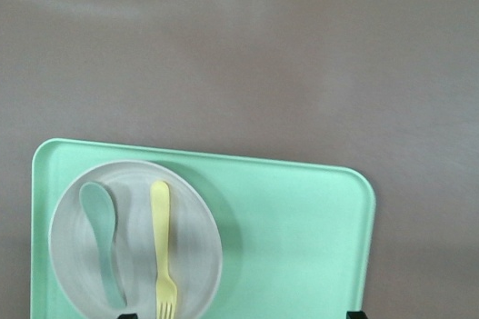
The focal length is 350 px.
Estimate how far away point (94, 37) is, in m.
0.381
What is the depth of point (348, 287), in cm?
36.5
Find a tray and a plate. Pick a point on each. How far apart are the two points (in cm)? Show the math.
Tray: pixel (295, 221), depth ≈ 36.7 cm
Plate: pixel (128, 179), depth ≈ 38.2 cm
Gap in the image plane ≈ 18.6 cm
Depth gap = 38.2 - 36.7 = 1.5 cm
Total distance = √(gap in the image plane² + depth gap²) = √(18.6² + 1.5²) = 18.7 cm
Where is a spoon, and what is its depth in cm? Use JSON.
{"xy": [97, 206], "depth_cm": 38.0}
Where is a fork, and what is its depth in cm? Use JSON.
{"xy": [166, 289], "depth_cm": 39.1}
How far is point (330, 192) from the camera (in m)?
0.357
